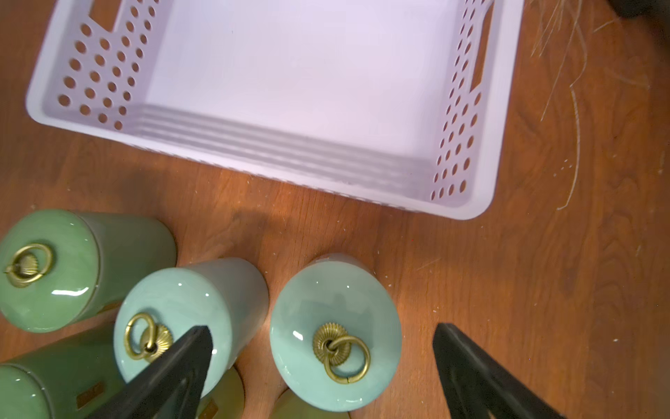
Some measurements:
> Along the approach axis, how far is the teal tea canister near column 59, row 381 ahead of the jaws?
around 3.1 cm
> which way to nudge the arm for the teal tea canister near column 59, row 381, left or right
left
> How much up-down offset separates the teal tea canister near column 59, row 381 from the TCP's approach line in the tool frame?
down by 8.9 cm
